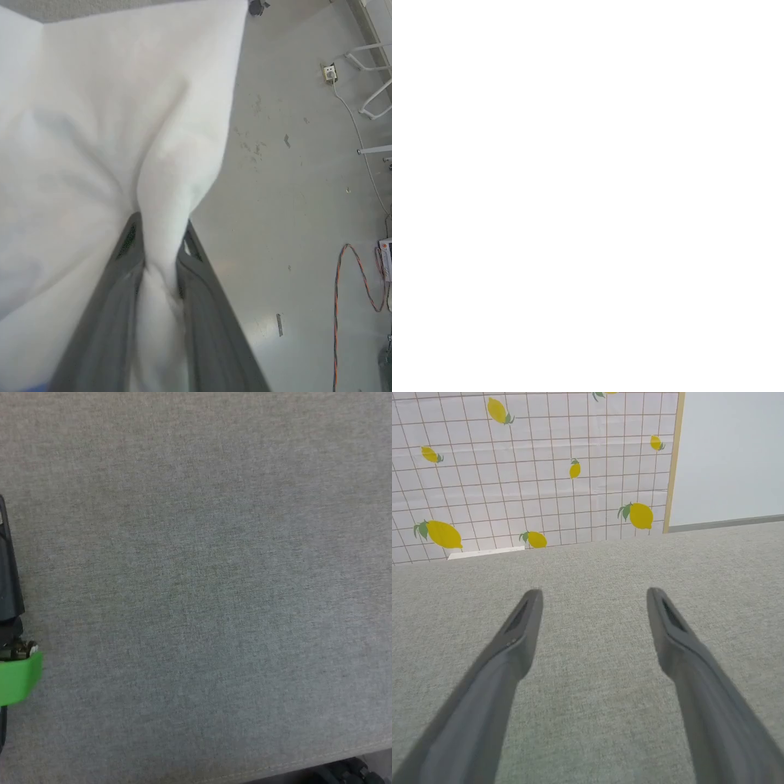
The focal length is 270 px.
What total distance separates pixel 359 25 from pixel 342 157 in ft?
4.917

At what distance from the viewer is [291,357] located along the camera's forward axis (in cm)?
91.2

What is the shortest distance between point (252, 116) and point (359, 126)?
1.183 metres

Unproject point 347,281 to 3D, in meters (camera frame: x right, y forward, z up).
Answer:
(0.672, 1.326, -0.385)

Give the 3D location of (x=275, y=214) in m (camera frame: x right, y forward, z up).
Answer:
(0.271, 0.989, -0.064)

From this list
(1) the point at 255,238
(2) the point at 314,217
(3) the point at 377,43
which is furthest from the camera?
(3) the point at 377,43

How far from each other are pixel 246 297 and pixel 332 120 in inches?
45.34

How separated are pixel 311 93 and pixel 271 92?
394 millimetres

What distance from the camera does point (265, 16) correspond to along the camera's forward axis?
3.953ft

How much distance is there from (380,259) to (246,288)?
1333 millimetres

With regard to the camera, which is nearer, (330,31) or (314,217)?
(314,217)

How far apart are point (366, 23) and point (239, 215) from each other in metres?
2.425

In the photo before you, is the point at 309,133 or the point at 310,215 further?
the point at 309,133

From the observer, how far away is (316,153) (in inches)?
51.50

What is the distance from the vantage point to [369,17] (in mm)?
2403

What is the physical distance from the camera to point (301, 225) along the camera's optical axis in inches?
43.46

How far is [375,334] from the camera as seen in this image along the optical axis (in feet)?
4.846

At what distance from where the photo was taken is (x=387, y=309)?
5.449 ft

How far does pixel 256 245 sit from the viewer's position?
877mm

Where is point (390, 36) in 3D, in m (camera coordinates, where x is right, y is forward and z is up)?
(1.606, 2.435, 1.324)

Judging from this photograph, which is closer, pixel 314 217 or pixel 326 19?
pixel 314 217

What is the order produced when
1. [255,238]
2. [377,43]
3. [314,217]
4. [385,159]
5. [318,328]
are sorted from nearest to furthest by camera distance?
[255,238]
[318,328]
[314,217]
[385,159]
[377,43]

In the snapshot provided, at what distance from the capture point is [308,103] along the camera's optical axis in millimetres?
1346
